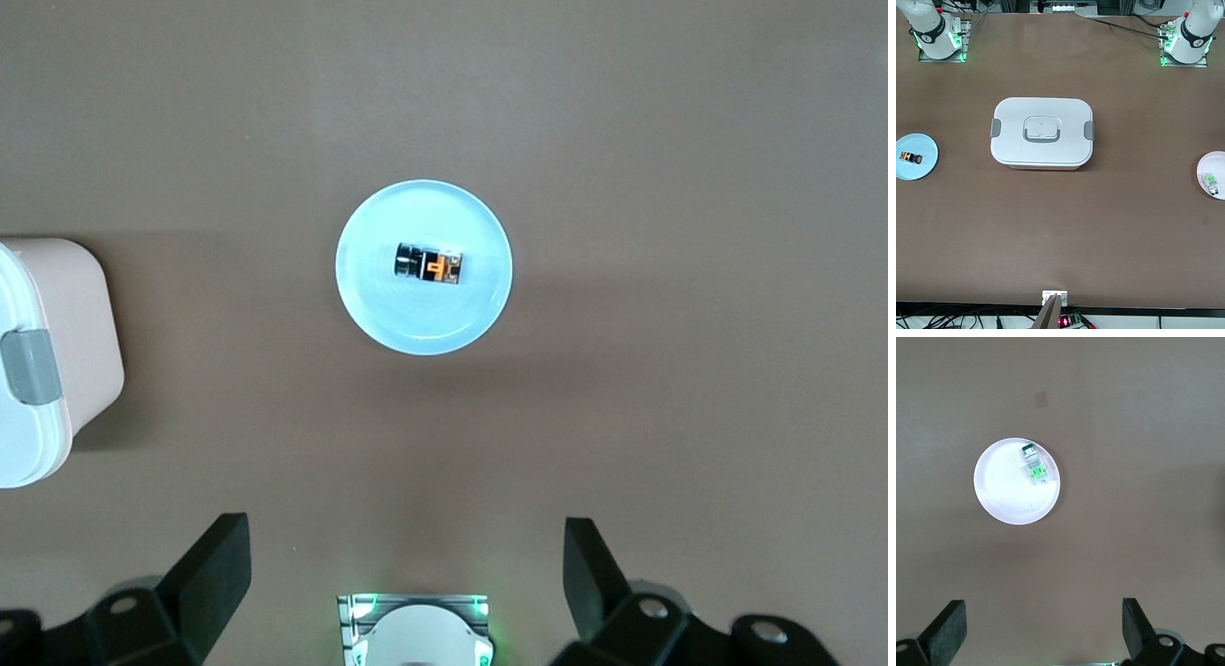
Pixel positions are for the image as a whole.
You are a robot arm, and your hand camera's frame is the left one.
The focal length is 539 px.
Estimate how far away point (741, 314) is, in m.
0.587
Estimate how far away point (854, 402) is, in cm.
61.3
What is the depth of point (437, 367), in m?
0.612
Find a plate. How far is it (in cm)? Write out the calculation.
Position in the image: (382, 297)
Edges: (335, 266), (512, 266)
Size in pixels = 512 - 335 = 177 px
True size ≈ 18.6 cm
Depth = focal length × true size / size in pixels = 539 × 18.6 / 177 = 56.6 cm
